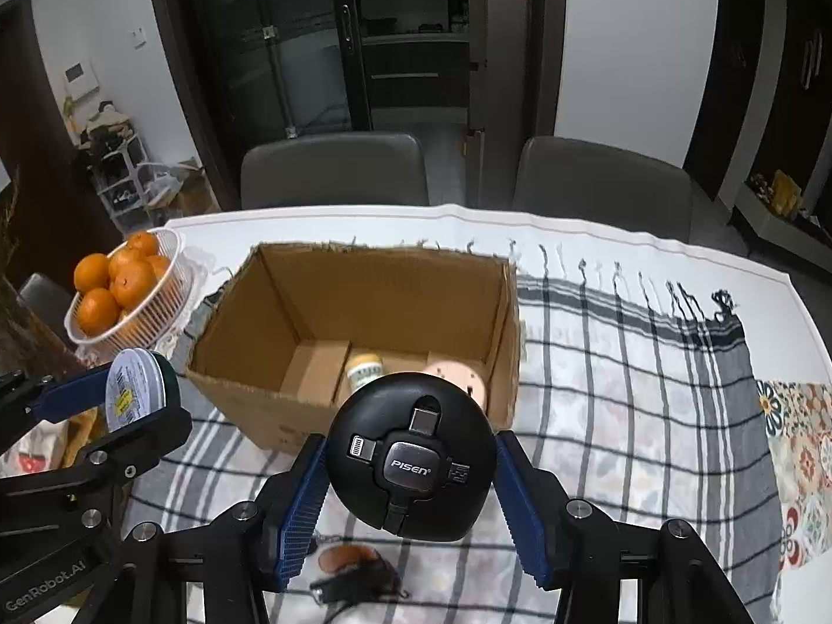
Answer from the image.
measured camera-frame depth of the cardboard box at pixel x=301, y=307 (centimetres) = 36.9
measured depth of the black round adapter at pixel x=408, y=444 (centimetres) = 10.2
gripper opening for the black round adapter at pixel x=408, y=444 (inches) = 2.1
